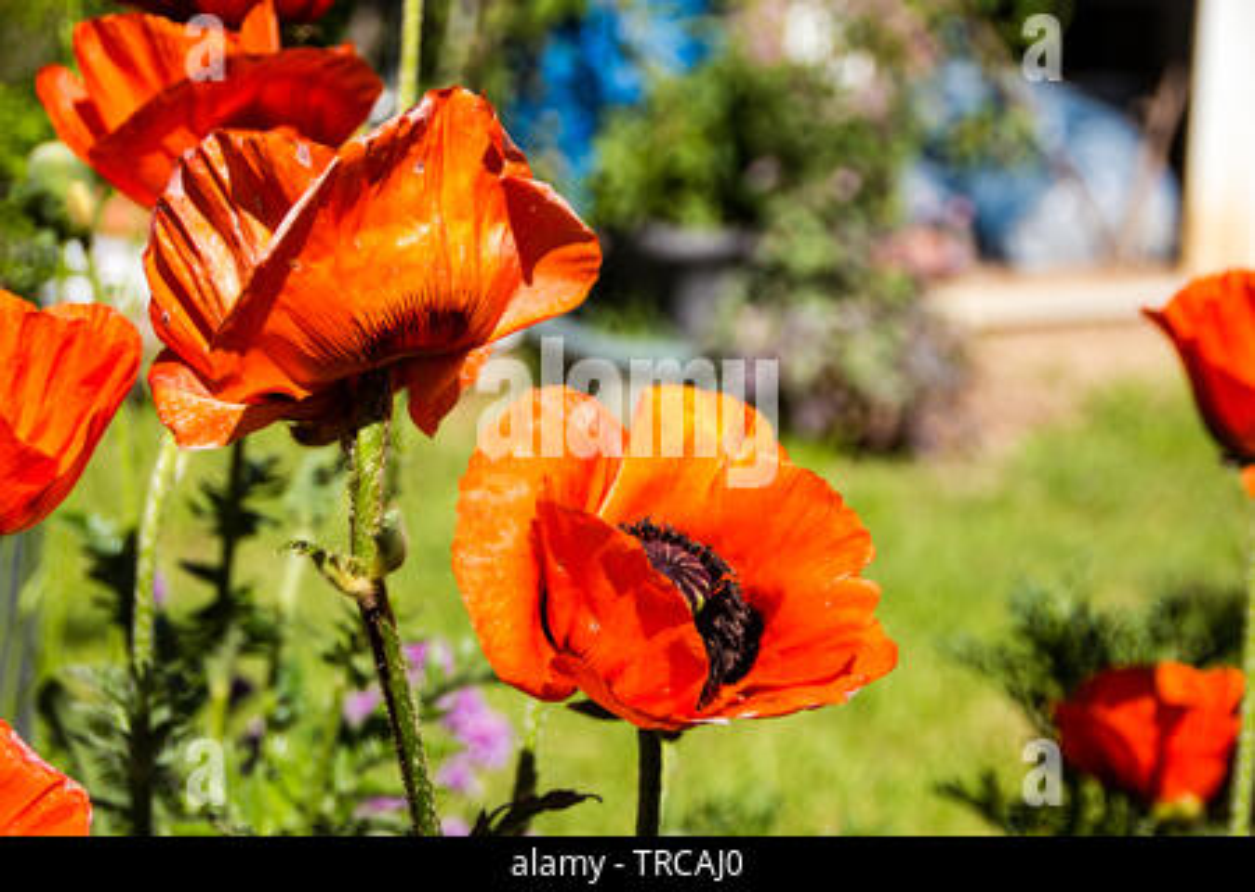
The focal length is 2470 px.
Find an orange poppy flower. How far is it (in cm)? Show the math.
Location: (352, 268)
Edges: (157, 330), (564, 202)
Size in the image = sqrt((564 - 157)^2 + (330 - 202)^2) = 427 px
Physical size ≈ 11.3 cm
Depth = focal length * physical size / size in the image = 2470 * 11.3 / 427 = 65.4 cm
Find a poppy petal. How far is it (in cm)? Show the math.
Location: (394, 249)
Edges: (274, 360), (508, 140)
Size in the image = sqrt((508 - 274)^2 + (360 - 140)^2) = 321 px
Physical size ≈ 8.4 cm
Depth = focal length * physical size / size in the image = 2470 * 8.4 / 321 = 64.6 cm
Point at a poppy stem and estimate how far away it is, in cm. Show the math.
Location: (375, 595)
Edges: (363, 377), (419, 834)
Size in the image = sqrt((419 - 363)^2 + (834 - 377)^2) = 460 px
Physical size ≈ 12.2 cm
Depth = focal length * physical size / size in the image = 2470 * 12.2 / 460 = 65.5 cm
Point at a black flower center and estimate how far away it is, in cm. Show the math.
Location: (706, 603)
Edges: (648, 519), (746, 673)
Size in the image = sqrt((746 - 648)^2 + (673 - 519)^2) = 183 px
Physical size ≈ 5.3 cm
Depth = focal length * physical size / size in the image = 2470 * 5.3 / 183 = 71.5 cm
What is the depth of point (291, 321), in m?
0.64
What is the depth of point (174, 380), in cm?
66.5
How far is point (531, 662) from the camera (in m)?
0.67
